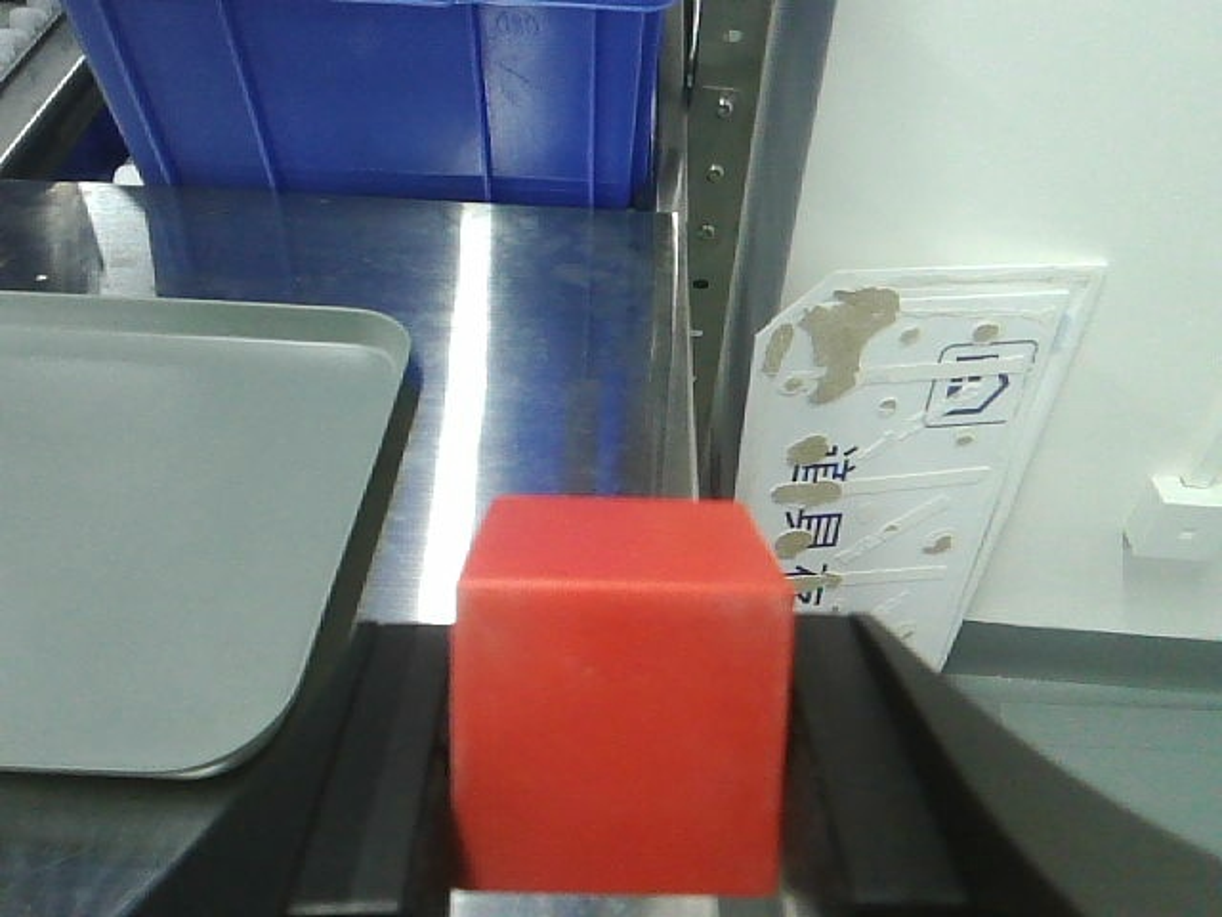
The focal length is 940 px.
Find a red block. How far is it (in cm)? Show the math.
Position in the image: (625, 625)
Edge pixels: (453, 691), (787, 701)
Apparent size = √((787 − 453)² + (701 − 691)²) = 334 px
True size ≈ 3.2 cm
Distance = focal length × true size ÷ apparent size = 940 × 3.2 ÷ 334 = 9.0 cm
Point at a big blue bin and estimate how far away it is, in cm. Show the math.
Position in the image: (455, 100)
Edge pixels: (109, 103), (653, 103)
Apparent size = 653 − 109 = 544 px
True size ≈ 31.3 cm
Distance = focal length × true size ÷ apparent size = 940 × 31.3 ÷ 544 = 54.1 cm
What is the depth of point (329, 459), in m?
0.39
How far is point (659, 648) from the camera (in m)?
0.09
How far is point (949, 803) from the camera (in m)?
0.08
